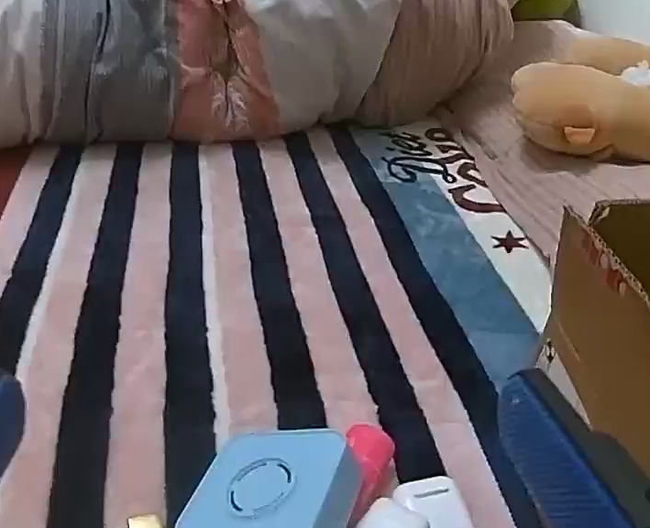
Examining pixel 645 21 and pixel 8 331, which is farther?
pixel 645 21

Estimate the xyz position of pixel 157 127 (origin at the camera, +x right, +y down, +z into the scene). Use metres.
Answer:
(-0.193, -0.157, 0.617)

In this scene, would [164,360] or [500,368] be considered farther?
[500,368]

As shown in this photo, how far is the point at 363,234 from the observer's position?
1.779ft

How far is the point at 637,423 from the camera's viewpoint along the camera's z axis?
21.6 cm

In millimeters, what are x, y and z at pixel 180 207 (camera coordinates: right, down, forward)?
(-143, -55, 541)

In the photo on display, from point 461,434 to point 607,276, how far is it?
0.168m

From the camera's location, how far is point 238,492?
268mm

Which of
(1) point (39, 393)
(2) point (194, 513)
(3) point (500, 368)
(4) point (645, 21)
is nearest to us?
(2) point (194, 513)

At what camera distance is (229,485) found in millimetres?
274

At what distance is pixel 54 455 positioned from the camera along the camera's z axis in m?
0.296

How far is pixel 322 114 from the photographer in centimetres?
67.7

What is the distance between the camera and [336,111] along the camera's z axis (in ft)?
2.271

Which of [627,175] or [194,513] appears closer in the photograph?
[194,513]

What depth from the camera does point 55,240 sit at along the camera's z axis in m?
0.470

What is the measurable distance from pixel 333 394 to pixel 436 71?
0.468 meters

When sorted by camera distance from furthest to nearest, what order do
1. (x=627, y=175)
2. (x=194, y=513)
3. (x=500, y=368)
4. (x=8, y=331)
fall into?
(x=627, y=175) > (x=500, y=368) > (x=8, y=331) > (x=194, y=513)

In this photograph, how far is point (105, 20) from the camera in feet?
1.719

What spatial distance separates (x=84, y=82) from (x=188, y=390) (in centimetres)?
36.9

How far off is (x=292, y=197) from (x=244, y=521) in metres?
0.385

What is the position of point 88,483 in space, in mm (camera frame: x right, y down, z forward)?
(-132, 130, 288)

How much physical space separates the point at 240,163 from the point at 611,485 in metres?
0.590

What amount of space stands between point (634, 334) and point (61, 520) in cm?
30.0
